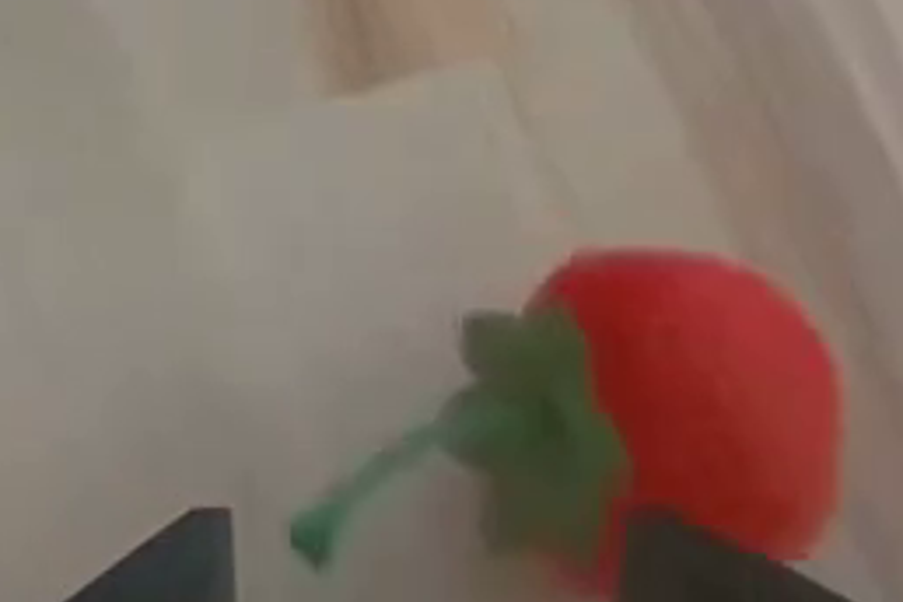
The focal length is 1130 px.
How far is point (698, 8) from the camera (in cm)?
16.2
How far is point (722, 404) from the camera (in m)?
0.115
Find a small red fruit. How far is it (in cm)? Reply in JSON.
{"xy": [698, 407], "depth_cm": 11.5}
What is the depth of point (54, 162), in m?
0.157
